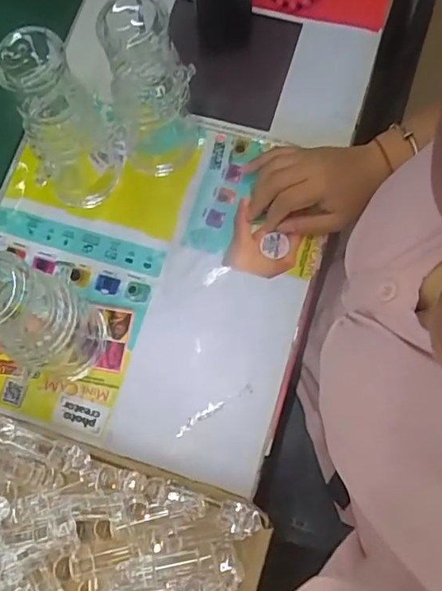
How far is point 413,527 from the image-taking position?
26.1cm

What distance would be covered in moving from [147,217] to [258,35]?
0.785ft

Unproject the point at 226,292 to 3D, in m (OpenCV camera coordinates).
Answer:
(0.005, -0.003, 0.509)

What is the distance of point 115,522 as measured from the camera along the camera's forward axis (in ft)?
1.421

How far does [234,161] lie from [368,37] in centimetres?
21.3

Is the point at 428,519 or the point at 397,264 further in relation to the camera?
the point at 397,264

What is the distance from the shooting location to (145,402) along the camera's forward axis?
479 mm

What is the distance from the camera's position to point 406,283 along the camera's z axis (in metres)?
0.344

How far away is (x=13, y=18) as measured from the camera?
843mm

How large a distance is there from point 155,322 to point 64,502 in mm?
177

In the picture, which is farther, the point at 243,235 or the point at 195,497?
the point at 243,235

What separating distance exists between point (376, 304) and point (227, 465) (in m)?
0.217

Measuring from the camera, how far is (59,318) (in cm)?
38.5

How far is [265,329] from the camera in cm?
50.1

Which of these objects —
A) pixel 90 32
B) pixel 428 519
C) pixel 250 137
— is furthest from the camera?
pixel 90 32

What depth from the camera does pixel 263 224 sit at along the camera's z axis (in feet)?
1.711

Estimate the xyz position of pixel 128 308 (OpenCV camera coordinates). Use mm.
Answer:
(-90, 13, 506)

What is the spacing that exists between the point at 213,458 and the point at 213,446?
0.012 m

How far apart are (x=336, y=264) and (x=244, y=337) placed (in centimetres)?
15.6

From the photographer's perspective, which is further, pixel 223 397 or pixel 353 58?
pixel 353 58

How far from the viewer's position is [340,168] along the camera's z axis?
47.9 centimetres

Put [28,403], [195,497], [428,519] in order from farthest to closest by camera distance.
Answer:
[28,403]
[195,497]
[428,519]

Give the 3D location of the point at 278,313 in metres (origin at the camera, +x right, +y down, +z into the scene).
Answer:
(0.055, 0.017, 0.503)
